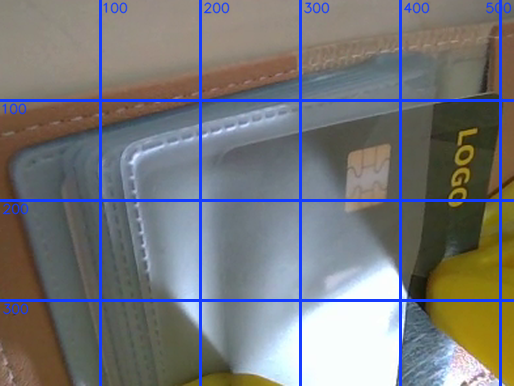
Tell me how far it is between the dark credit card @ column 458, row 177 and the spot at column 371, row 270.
2.4cm
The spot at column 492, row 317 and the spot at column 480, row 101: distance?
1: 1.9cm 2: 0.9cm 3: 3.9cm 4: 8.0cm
3
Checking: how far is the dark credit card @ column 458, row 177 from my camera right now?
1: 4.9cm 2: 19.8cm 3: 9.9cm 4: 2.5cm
3
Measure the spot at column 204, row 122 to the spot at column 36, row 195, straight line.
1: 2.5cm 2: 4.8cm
1
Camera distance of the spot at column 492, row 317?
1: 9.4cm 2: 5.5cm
1
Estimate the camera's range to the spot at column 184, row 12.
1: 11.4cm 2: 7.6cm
2
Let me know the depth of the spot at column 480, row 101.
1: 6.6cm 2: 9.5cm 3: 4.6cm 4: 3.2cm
2
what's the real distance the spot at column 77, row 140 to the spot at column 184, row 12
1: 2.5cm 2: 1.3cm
1
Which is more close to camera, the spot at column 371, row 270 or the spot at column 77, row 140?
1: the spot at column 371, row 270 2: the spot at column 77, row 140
2
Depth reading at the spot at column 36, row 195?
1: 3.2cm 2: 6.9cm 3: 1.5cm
2
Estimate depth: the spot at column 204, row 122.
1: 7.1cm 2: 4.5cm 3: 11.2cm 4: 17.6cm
1
